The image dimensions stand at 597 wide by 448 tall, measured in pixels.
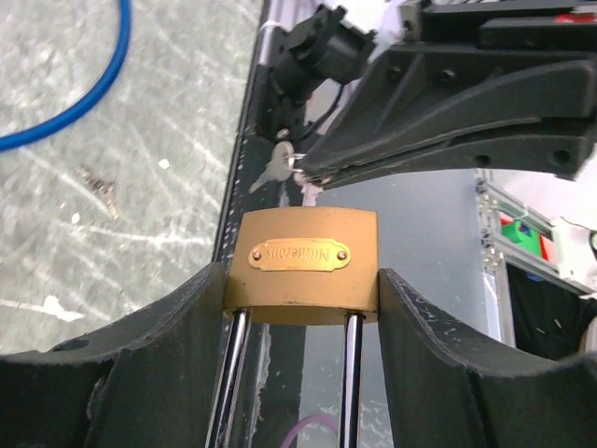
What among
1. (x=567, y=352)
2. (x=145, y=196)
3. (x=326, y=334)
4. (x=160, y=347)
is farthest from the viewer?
(x=567, y=352)

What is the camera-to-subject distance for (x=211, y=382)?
11.6cm

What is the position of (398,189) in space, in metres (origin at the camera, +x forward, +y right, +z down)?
(0.661, 0.167, -0.058)

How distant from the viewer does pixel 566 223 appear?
2.948 feet

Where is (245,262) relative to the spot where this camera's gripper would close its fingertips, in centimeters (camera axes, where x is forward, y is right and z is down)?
(0.4, -2.3, -0.4)

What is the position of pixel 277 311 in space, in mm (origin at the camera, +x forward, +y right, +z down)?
(149, -7, 32)

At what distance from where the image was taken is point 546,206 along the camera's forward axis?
955 millimetres

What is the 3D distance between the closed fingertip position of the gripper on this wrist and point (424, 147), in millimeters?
81

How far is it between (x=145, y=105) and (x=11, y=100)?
0.12m

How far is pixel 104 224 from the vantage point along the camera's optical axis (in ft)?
1.29

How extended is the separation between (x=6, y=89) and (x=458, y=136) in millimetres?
407

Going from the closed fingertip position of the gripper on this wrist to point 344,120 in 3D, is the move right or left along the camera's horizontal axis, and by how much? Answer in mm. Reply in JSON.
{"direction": "right", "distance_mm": 20}

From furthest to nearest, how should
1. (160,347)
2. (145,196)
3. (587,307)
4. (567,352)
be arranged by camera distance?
(587,307) > (567,352) > (145,196) > (160,347)

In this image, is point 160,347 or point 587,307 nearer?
point 160,347

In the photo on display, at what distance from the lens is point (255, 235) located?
16.0 centimetres

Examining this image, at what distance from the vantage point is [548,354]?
2.864 feet

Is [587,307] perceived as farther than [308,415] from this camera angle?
Yes

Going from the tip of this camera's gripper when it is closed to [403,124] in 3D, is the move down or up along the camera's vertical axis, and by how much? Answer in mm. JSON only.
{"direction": "up", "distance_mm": 64}

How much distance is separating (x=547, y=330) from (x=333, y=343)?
694 mm

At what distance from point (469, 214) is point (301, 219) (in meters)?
0.69

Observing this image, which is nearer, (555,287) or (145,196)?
(145,196)

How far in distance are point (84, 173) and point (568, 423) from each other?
434 mm

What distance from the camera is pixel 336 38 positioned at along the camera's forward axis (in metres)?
0.46

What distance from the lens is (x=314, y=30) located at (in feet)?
1.53

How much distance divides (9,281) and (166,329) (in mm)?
327

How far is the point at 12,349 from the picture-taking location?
0.33 meters

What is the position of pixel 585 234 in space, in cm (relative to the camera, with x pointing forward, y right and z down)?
(87.0, 65.3, 2.4)
